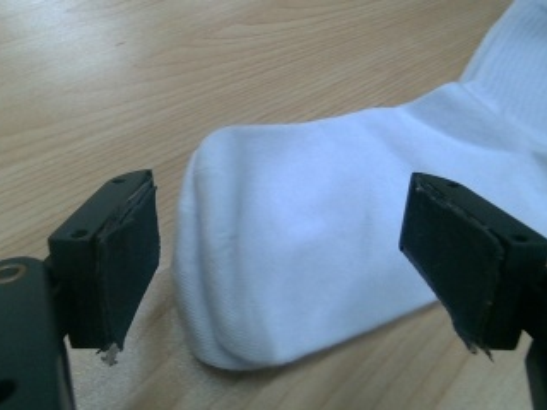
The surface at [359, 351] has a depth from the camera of 12 cm.
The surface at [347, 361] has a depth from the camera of 12 cm.
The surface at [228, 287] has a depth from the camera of 12 cm.
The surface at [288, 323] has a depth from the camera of 12 cm.
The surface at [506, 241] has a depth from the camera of 7 cm.
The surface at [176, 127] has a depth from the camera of 16 cm.
